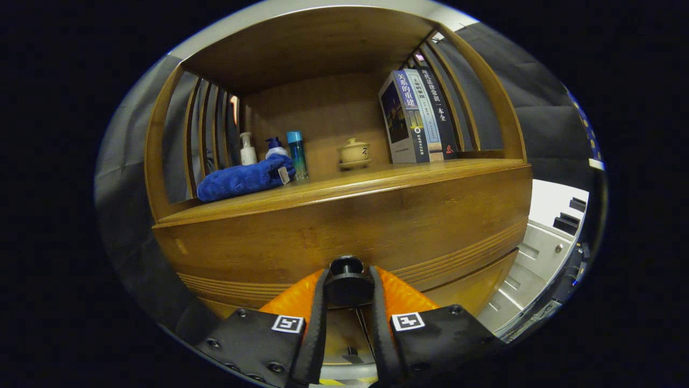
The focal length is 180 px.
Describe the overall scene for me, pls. A fisheye view shows a wooden cabinet with an open shelf holding a few everyday items. Dark fabric hangs around it, and a gripper with orange and black parts and printed markers reaches in from the bottom of the frame.
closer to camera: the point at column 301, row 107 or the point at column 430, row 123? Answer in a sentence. That's the point at column 430, row 123.
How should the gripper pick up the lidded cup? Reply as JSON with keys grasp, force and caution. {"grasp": "close around the sides of the body, below the lid", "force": "gentle", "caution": "keep it upright, since the lid may be loose"}
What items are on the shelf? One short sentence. A folded blue towel, a few bottles, a small lidded cup and some upright books.
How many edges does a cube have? 12 edges
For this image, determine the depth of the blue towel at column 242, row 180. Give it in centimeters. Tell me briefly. 27.1cm or so.
